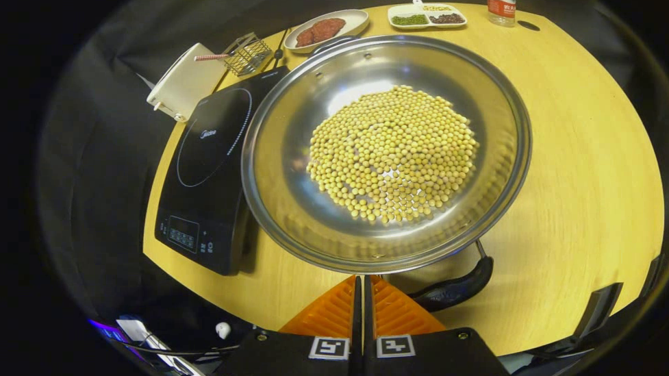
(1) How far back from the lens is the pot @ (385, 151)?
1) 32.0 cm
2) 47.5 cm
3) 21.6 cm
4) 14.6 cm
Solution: 3)
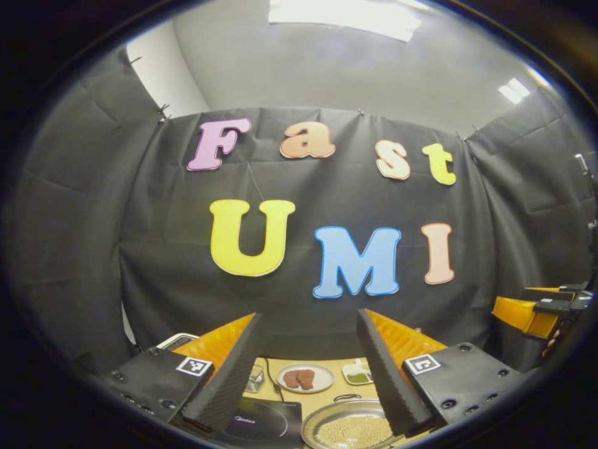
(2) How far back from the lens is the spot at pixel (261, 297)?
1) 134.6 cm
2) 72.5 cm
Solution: 2)
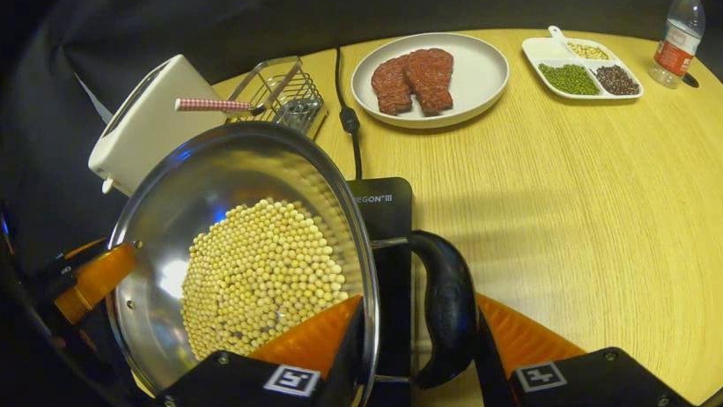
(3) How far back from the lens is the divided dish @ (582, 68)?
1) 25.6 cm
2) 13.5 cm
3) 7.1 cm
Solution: 1)
